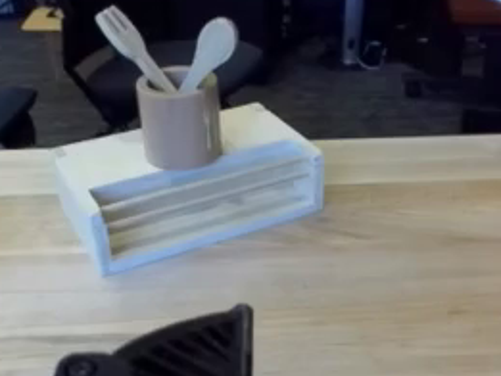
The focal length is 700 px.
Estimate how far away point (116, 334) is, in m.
0.417
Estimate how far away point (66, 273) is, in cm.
46.4
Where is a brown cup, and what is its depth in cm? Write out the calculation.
Location: (179, 117)
Edge pixels: (140, 123), (218, 120)
Apparent size = sqrt((218 - 140)^2 + (123 - 120)^2) = 78 px
True size ≈ 5.5 cm
Depth = focal length * true size / apparent size = 700 * 5.5 / 78 = 49.4 cm
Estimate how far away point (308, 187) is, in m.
0.541
